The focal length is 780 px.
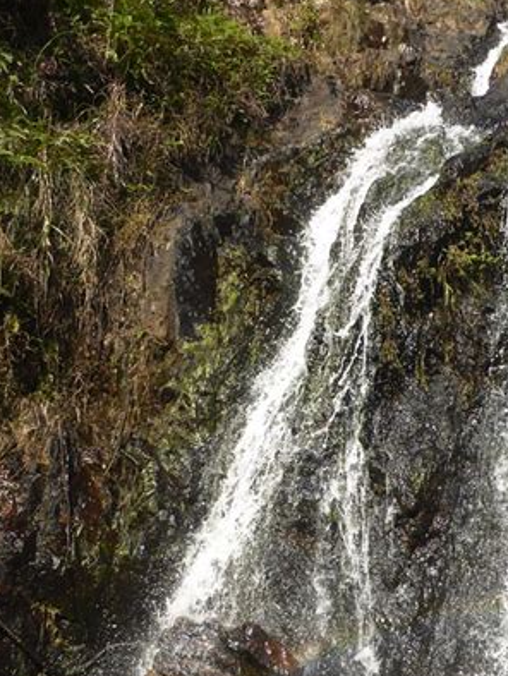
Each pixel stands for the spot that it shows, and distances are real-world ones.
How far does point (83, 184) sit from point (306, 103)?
11.4 feet

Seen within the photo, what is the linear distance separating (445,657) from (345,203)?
449 cm

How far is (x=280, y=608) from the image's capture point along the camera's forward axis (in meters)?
5.62

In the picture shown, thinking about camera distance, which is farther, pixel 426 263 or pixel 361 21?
pixel 361 21

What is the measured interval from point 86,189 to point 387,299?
8.88 ft

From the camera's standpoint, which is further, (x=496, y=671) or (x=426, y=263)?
(x=426, y=263)

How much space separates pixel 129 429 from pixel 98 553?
3.39 feet

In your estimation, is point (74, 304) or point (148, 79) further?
point (148, 79)

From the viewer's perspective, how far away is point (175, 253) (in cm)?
704

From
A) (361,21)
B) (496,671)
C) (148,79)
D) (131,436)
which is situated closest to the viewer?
(496,671)

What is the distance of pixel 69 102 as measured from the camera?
7620 mm

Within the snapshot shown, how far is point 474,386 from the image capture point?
21.0 ft

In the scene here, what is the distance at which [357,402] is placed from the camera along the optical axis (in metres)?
6.43

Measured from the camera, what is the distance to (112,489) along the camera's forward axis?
6210 mm

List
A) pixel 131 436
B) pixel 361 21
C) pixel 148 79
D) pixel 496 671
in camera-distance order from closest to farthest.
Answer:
pixel 496 671 → pixel 131 436 → pixel 148 79 → pixel 361 21

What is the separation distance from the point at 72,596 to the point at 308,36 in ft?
24.3

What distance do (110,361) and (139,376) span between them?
280 millimetres

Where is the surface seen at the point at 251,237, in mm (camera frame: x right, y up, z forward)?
(-18, 958, 7571)

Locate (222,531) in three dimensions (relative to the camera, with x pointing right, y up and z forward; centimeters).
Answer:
(-25, -152, 606)

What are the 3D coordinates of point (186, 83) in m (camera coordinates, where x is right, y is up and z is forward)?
(-0.67, 2.56, 8.09)

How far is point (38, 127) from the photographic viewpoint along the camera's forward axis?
6.82 m

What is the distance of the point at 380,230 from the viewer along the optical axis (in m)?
7.33

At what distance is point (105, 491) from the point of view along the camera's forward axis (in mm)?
6178
